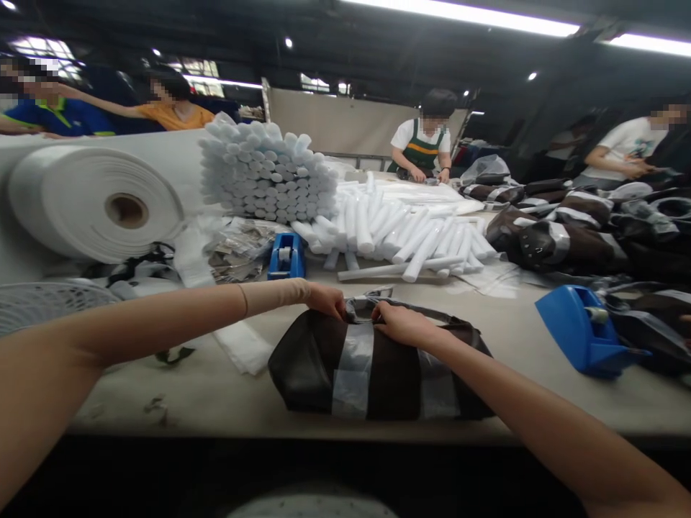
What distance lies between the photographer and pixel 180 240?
21.97 inches

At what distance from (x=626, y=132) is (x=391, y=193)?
6.151 feet

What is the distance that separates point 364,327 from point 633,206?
94.5 cm

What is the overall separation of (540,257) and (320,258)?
59.5 cm

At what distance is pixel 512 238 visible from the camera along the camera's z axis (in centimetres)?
64.9

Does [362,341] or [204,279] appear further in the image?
[204,279]

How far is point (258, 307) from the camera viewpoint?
302mm

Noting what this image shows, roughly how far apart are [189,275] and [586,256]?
0.99 m

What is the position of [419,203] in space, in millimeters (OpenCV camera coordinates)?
(362, -358, 1098)

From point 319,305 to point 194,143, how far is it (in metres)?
0.59

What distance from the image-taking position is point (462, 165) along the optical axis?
6888 mm

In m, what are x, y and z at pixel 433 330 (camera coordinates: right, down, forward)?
(0.121, 0.130, 0.308)

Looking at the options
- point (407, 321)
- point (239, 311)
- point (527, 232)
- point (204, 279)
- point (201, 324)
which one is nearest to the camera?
point (201, 324)

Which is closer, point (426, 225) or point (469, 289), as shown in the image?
point (469, 289)

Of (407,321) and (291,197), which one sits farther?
(291,197)

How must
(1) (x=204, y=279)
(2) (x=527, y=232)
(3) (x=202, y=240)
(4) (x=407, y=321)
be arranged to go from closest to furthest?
(4) (x=407, y=321) < (1) (x=204, y=279) < (3) (x=202, y=240) < (2) (x=527, y=232)

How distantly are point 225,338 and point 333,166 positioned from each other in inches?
51.25

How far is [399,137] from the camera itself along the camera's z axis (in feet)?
5.02

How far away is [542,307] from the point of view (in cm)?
51.9

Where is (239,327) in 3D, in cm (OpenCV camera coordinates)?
(-19.3, 16.9, 44.2)

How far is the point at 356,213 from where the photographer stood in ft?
2.00

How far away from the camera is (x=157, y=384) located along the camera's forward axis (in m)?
0.34

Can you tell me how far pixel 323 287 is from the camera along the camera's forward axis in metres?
0.37
